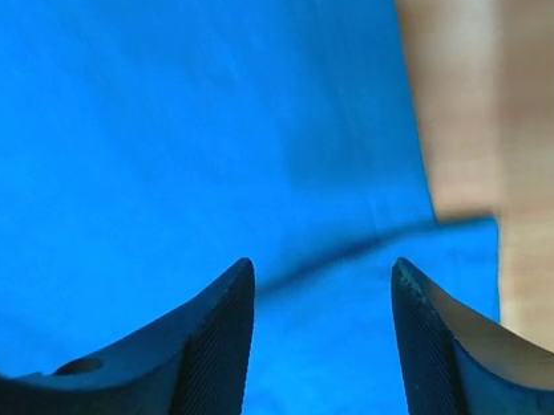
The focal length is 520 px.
Please give distance of the surface at column 355, row 218 from the surface at column 504, row 256. (in centimeters)
Answer:
5.6 cm
I'm checking: the surface at column 180, row 218 further than 10 cm from the camera?
Answer:
Yes
Tell me which of the surface at column 230, row 122 and the surface at column 28, row 194 is more distant from the lens.
Answer:
The surface at column 28, row 194
Which object lies further away from the lens, the surface at column 24, row 155 or the surface at column 534, row 21?
Answer:
The surface at column 24, row 155
